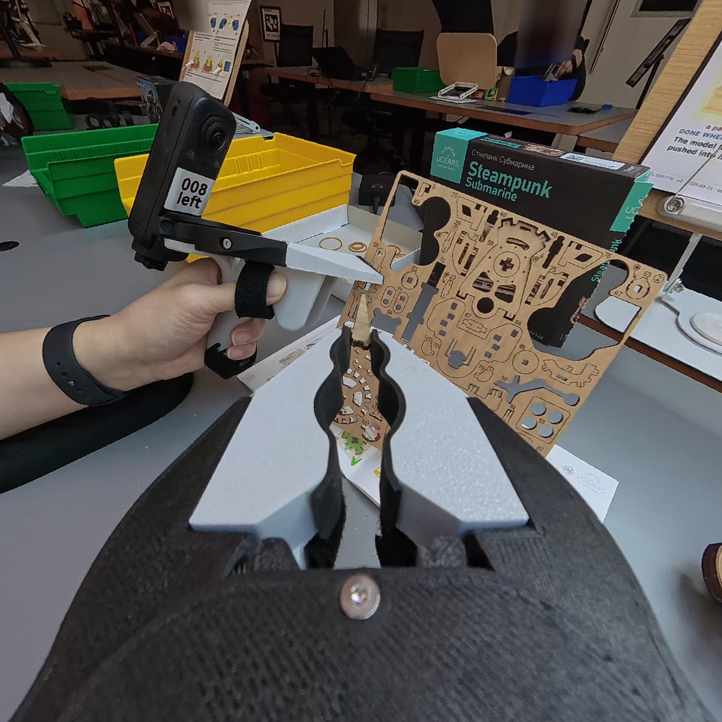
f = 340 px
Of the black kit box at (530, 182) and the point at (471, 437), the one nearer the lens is the point at (471, 437).
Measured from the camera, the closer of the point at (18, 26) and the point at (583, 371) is the point at (583, 371).
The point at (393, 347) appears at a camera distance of 4.7 in.
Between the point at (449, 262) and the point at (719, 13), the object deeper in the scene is the point at (719, 13).
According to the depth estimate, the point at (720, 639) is 7.6 in from the camera.
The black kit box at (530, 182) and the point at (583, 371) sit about 7.6 in from each other.
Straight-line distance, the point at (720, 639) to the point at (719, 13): 18.1 in.
